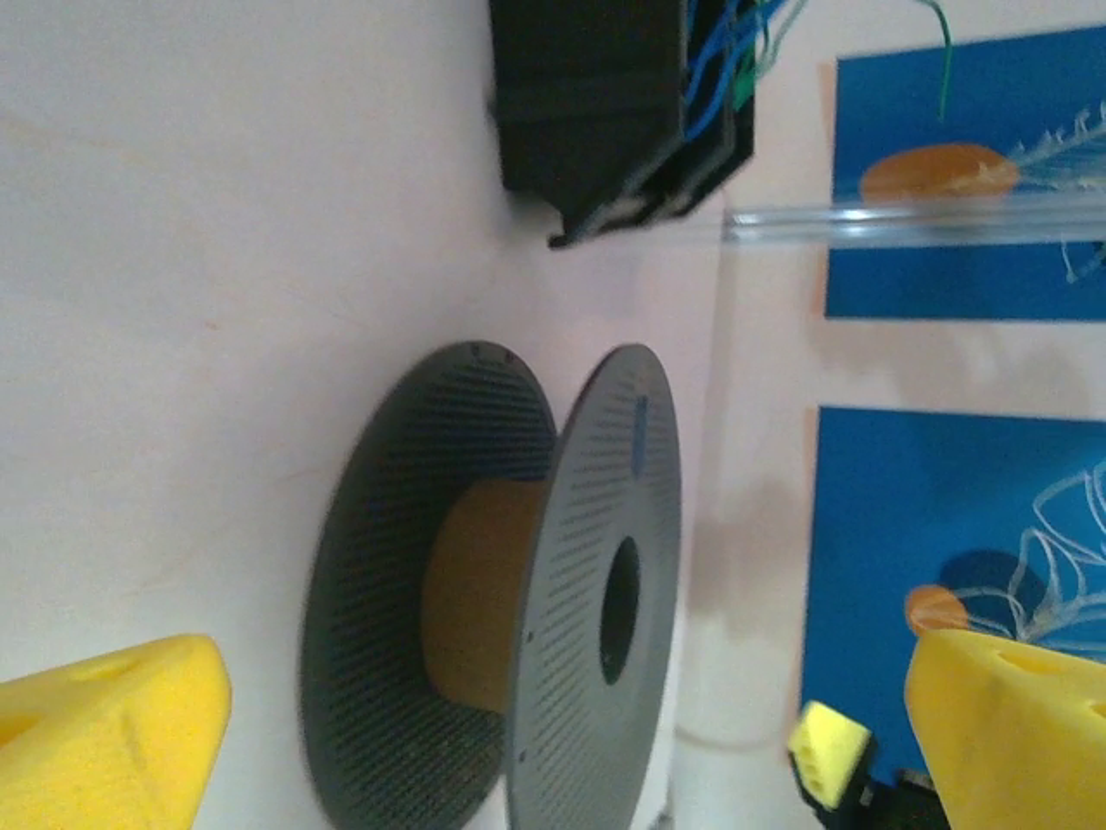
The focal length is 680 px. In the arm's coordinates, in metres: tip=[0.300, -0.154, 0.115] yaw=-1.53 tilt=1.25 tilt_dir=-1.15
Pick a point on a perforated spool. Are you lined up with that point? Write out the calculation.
Perforated spool: pixel (405, 759)
Where the gripper would land if lowered vertically: (76, 588)
Gap right in the image ≈ 0.105 m
Gap up in the image ≈ -0.096 m
Image right, in the arm's axes = (cos(yaw), sin(yaw)) = (cos(-1.53), sin(-1.53)) = (0.041, -0.999)
Image up, in the arm's axes = (-sin(yaw), cos(yaw)) = (0.999, 0.041)
Move = gap right · image right + gap up · image up = 0.105 · (0.041, -0.999) + (-0.096) · (0.999, 0.041) = (-0.092, -0.109) m
Goal = tip + move = (0.300, -0.154) + (-0.092, -0.109) = (0.208, -0.263) m
Distance to move = √((-0.092)² + (-0.109)²) = 0.143 m
Lined up (within 0.02 m)? 0.143 ≥ 0.02, so no
